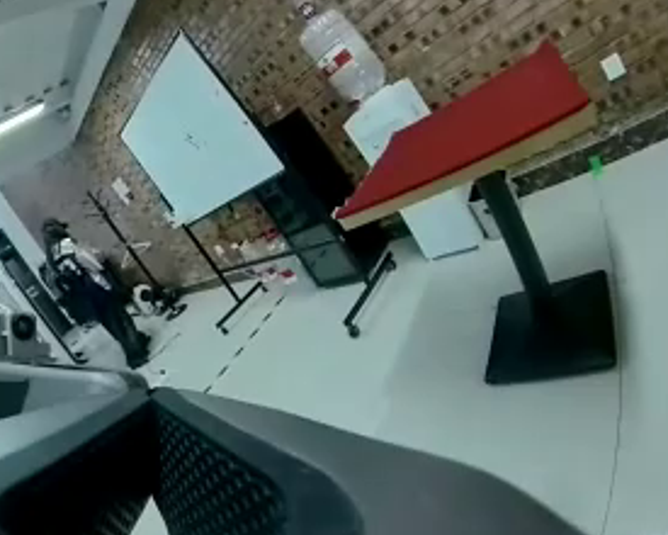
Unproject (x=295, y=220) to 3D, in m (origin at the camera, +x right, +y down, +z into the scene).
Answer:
(-0.221, -0.279, 2.229)

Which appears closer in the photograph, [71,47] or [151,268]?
[71,47]

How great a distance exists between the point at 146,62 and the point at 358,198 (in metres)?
2.44

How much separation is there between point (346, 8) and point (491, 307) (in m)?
1.54

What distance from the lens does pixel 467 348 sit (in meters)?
1.46

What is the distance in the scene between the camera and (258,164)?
6.013 feet

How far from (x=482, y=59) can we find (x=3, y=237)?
4.95m

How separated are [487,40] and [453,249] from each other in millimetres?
987

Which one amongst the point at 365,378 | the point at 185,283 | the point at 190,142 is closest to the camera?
the point at 365,378

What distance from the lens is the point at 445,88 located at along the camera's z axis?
1.85 m

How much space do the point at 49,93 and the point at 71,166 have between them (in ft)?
3.52

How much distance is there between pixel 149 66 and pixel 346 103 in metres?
1.63

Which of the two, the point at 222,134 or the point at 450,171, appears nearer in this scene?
the point at 450,171

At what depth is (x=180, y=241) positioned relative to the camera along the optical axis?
3.62 metres

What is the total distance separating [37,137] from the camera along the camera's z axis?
291.6 cm

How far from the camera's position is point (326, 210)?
2138 mm

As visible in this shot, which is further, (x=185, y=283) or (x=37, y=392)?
(x=185, y=283)

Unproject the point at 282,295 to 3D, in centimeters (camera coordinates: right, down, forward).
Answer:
(-36.3, 20.8, 277.6)

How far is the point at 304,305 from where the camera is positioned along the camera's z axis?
2.46 meters

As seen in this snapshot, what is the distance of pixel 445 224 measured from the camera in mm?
1919

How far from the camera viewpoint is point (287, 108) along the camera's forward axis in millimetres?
2236

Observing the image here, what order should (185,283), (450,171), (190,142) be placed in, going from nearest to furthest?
(450,171) → (190,142) → (185,283)

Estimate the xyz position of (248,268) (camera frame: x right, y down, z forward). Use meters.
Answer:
(-0.637, 0.017, 2.837)
